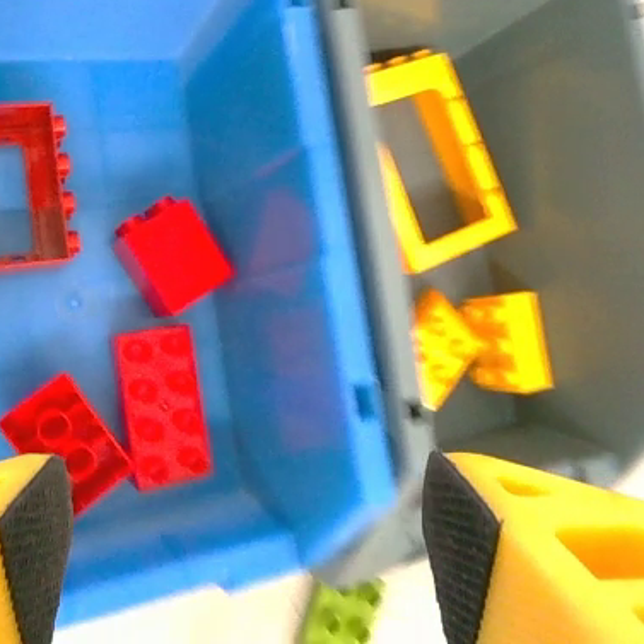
Prompt: If a person looks straight into the lens, is the green brick at pixel <340, 617> on their left side relative to the red lego at pixel <166, 246>?
Response: Yes

Prompt: An arm moving in from the image's right side grabs the first object it reaches horizontally. Which is it, the red lego at pixel <166, 246> or the green brick at pixel <340, 617>?
Response: The green brick

